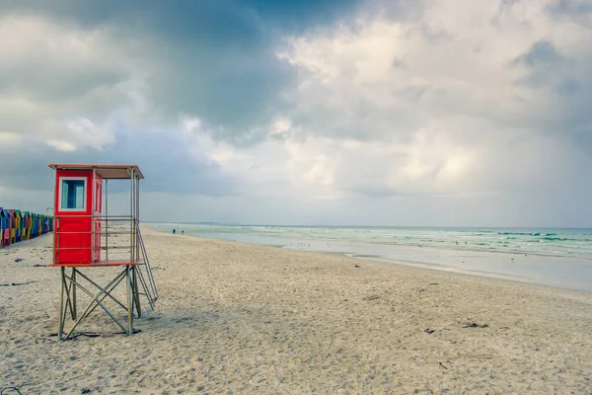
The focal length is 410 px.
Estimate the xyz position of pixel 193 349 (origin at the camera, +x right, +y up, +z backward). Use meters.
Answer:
(-1.88, -2.79, -7.57)

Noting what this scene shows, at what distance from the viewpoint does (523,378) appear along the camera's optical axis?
655cm

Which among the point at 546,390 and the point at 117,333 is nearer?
the point at 546,390

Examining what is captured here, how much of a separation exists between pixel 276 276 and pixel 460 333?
895 centimetres

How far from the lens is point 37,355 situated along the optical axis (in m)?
7.08

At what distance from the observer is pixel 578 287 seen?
16.7m

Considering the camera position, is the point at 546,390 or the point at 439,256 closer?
the point at 546,390

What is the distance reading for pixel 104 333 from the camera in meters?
8.43

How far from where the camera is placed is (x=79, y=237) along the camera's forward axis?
8383 millimetres

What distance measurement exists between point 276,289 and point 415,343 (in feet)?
21.0

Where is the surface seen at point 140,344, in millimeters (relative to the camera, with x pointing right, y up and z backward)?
(-2950, -2781, -7809)

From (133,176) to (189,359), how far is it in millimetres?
3993

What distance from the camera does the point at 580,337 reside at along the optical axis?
893 centimetres

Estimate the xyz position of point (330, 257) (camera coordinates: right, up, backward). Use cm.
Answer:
(225, -395, -2722)

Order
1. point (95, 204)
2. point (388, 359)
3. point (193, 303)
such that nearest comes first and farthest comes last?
1. point (388, 359)
2. point (95, 204)
3. point (193, 303)

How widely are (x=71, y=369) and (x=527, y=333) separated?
9091 mm

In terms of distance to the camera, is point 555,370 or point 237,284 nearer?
point 555,370

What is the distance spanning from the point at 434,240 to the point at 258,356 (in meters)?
55.3

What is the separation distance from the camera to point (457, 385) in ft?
20.4

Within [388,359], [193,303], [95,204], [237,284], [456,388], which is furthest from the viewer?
[237,284]

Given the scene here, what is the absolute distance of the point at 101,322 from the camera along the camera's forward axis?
923 centimetres

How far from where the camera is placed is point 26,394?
5.53 m

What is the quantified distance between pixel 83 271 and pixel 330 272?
1012 cm
